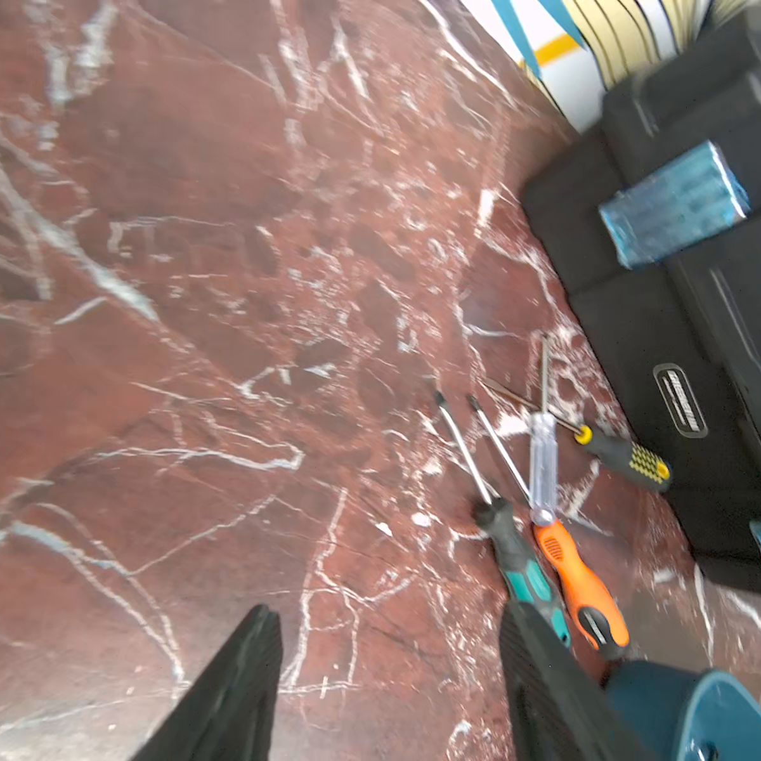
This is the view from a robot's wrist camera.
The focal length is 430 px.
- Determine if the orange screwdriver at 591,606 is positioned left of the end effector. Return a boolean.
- False
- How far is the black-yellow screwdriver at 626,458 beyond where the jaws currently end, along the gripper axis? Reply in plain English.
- The approach-axis offset between the TCP and the black-yellow screwdriver at 626,458 is 21.3 centimeters.
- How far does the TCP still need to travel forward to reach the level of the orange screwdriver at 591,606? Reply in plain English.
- To be level with the orange screwdriver at 591,606, the gripper must still advance 12.9 centimeters.
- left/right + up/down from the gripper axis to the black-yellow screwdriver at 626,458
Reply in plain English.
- The alignment correction needed for the black-yellow screwdriver at 626,458 in gripper coordinates is 18.8 centimeters right and 11.8 centimeters down.
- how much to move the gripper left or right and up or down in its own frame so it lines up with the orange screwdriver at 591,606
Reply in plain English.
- The alignment correction needed for the orange screwdriver at 591,606 in the gripper frame is 13.7 centimeters right and 17.1 centimeters down.
